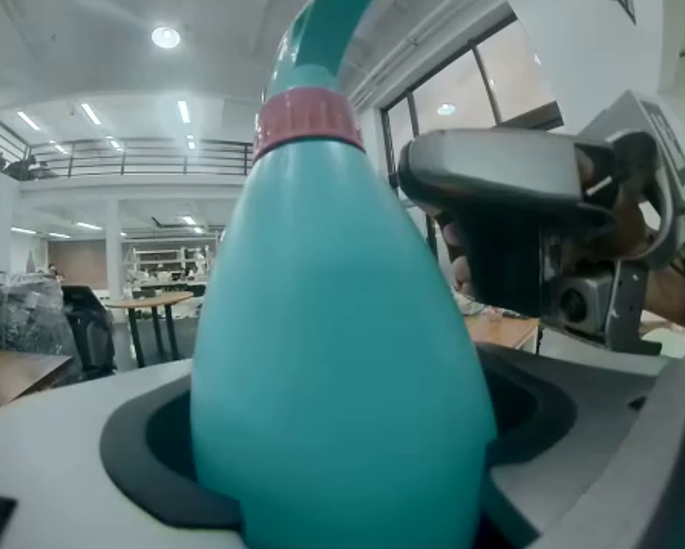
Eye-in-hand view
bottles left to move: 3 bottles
<question>Would you say the point at (333, 109) sits under 20 centimetres away from the camera? Write 1 for yes and 0 for no.</question>
<answer>1</answer>
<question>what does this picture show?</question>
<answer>A close-up of a teal bottle at the gripper, with a hand holding a grey and black device beside it in a large, bright indoor space.</answer>
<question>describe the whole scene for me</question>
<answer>A teal bottle with a pinkish-red collar fills the middle of the view, seen up close between dark-edged gripper parts. On the right, a hand is holding a grey and black device. Behind is a bright, white workshop-like room with tables, ceiling lights and a railed upper level.</answer>
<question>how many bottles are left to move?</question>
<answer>There are 3 bottles left to move.</answer>
<question>I need to know: is the point at (278, 39) over 400 centimetres from the camera? Write 1 for yes and 0 for no.</question>
<answer>0</answer>
